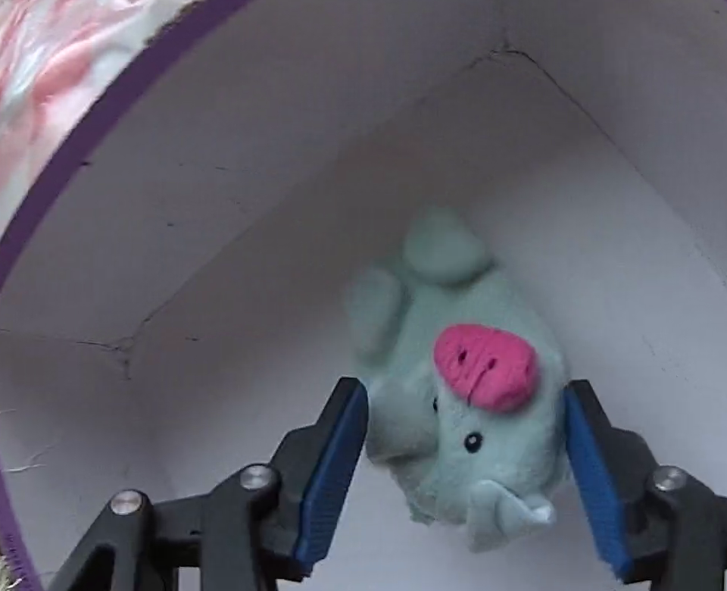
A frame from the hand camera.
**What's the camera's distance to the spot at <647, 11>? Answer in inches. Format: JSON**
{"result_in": 3.8}

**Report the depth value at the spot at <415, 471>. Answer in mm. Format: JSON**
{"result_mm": 123}

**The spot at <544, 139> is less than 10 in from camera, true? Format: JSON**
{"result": true}

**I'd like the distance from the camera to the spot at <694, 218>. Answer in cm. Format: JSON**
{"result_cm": 14.2}

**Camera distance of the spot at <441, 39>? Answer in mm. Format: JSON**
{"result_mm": 156}

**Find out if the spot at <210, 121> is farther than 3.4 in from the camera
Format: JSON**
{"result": true}

